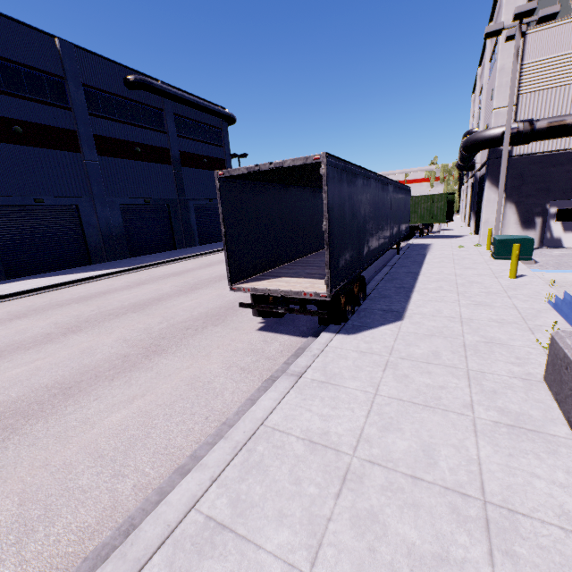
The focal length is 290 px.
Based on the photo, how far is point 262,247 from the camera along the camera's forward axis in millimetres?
8461

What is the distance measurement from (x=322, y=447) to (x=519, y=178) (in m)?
19.4

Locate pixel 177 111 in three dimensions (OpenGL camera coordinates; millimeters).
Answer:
(-10435, 16791, -27484)

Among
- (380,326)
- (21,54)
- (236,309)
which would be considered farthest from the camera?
(21,54)

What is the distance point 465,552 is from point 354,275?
5.72 meters

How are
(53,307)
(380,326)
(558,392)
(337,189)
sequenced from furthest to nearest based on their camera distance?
(53,307) → (380,326) → (337,189) → (558,392)

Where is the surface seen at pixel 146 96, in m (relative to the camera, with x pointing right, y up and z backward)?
(-12.04, 16.34, -24.61)

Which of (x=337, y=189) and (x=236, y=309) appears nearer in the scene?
(x=337, y=189)

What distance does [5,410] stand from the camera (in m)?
5.02

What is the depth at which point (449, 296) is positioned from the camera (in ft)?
28.2

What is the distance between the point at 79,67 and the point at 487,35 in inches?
982

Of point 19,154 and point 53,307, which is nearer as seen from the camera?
point 53,307

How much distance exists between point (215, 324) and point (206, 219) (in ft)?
86.1

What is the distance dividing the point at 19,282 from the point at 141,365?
15414mm

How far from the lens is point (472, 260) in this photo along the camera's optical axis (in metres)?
13.4

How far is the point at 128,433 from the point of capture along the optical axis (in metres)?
4.26

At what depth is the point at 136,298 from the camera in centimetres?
1202

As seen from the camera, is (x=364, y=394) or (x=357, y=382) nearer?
(x=364, y=394)

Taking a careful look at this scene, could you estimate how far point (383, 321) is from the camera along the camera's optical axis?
279 inches

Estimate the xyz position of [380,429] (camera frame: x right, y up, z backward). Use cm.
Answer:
(120, -183, -365)

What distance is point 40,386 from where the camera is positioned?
225 inches

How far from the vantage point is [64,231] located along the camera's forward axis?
20.2 meters

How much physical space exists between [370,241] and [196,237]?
82.1ft
